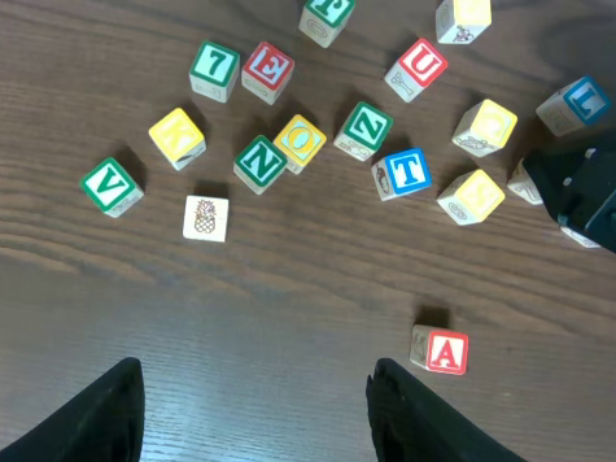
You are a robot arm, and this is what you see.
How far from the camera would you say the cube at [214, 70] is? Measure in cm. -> The depth is 31.1 cm.
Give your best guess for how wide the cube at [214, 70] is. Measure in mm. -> I'd say 33 mm.
